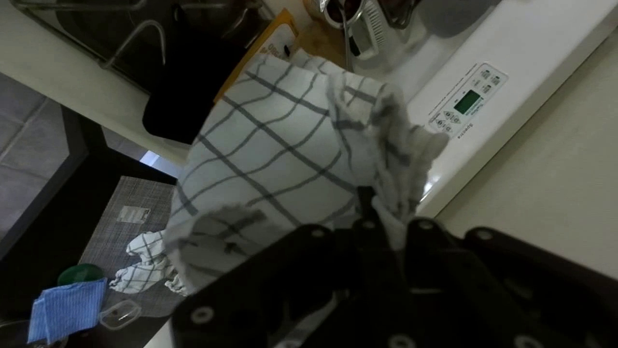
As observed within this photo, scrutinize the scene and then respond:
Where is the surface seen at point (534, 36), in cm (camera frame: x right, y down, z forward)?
(38.8, -24.0, 61.6)

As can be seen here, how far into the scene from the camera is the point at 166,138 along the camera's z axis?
56.6cm

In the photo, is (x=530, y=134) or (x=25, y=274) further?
(x=25, y=274)

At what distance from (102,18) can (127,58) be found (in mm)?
53

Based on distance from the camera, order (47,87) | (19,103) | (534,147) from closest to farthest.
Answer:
(47,87)
(534,147)
(19,103)

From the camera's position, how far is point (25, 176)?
137.0 cm

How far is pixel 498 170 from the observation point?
0.686 metres

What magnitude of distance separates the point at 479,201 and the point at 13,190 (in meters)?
1.629

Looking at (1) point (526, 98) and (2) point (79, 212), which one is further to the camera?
(2) point (79, 212)

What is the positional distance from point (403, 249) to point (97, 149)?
30.46 inches

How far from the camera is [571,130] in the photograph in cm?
64.8

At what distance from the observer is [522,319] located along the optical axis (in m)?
0.076

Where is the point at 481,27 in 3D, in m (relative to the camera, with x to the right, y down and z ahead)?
(0.317, -0.275, 0.660)

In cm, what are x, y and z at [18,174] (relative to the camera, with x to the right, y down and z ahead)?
(-111.5, -0.2, 135.1)

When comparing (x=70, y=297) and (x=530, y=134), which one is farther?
(x=70, y=297)

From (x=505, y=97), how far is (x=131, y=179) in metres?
0.759

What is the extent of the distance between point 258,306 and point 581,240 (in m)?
0.685

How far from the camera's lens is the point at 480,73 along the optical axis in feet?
2.078

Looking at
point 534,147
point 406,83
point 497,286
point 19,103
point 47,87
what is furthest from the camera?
point 19,103

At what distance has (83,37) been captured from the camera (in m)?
0.452

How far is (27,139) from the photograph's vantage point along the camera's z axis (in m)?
1.291

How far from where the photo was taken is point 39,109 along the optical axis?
1.253 metres

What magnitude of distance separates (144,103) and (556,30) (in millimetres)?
685
